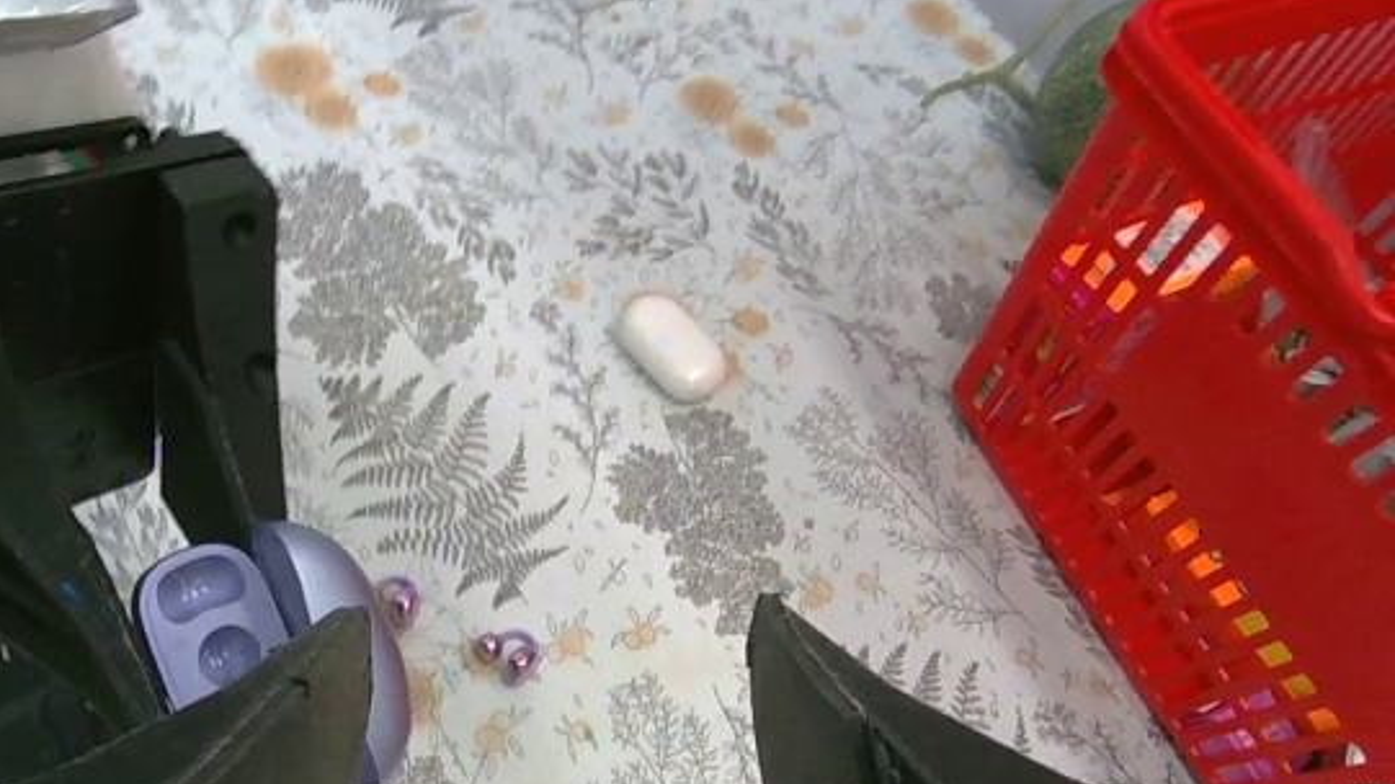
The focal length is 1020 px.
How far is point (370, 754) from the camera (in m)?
0.20
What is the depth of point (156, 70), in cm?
61.3
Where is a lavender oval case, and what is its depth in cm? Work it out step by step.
Position in the image: (204, 609)
Edges: (148, 645), (266, 586)
Size in pixels = √((266 - 148)² + (645 - 586)²) = 132 px
Real size ≈ 2.7 cm
Depth = focal length · real size / size in pixels = 1020 · 2.7 / 132 = 20.9 cm
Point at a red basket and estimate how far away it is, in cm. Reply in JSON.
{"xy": [1174, 390], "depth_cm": 41.7}
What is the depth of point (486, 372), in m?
0.55
